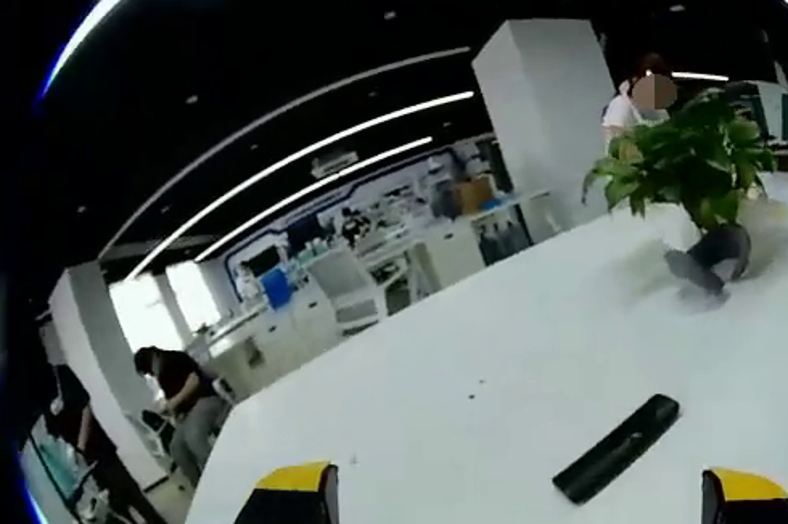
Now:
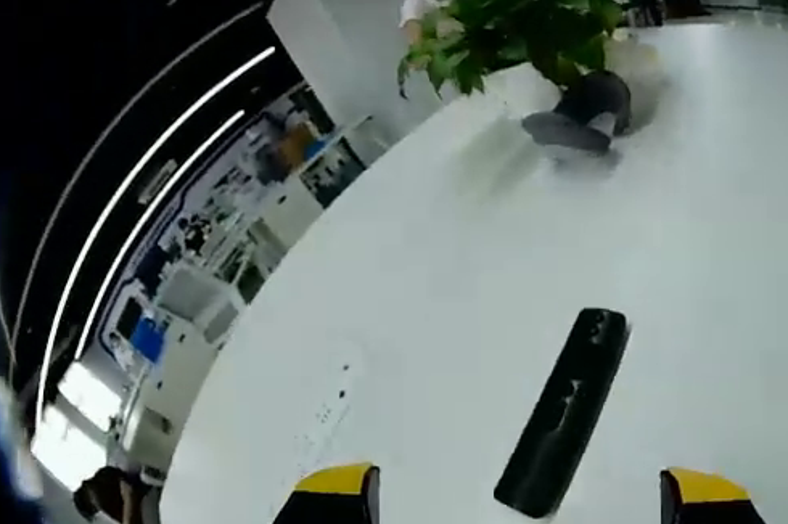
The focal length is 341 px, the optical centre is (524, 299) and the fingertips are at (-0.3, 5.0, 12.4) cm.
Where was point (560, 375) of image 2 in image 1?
[626, 426]
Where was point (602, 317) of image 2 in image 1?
[669, 401]
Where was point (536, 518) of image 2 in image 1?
[574, 500]
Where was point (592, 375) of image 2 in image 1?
[646, 432]
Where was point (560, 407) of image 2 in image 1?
[622, 441]
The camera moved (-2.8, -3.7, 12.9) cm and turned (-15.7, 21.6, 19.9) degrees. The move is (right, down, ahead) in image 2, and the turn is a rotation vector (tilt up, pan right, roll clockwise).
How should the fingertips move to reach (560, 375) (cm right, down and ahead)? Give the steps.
In image 1: (626, 426)
Lens distortion: too large to triangulate
Estimated depth ≈ 22.6 cm
Right of the camera = (x − centre x) × depth ÷ focal length = (560 − 524) × 22.6 ÷ 341 = 2.4 cm
Down from the camera = (y − centre y) × depth ÷ focal length = (375 − 299) × 22.6 ÷ 341 = 5.0 cm
From the fingertips = (right, down, depth) − fingertips = (2.4, 5.0, 22.6) − (-0.3, 5.0, 12.4) = (2.7, 0.0, 10.2) cm
Between the fingers? no
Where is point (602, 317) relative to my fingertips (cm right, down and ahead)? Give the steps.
In image 1: (669, 401)
Lens distortion: too large to triangulate
Estimated depth ≈ 24.0 cm
Right of the camera = (x − centre x) × depth ÷ focal length = (602 − 524) × 24.0 ÷ 341 = 5.5 cm
Down from the camera = (y − centre y) × depth ÷ focal length = (317 − 299) × 24.0 ÷ 341 = 1.3 cm
From the fingertips = (right, down, depth) − fingertips = (5.5, 1.3, 24.0) − (-0.3, 5.0, 12.4) = (5.8, -3.7, 11.6) cm
Between the fingers? no
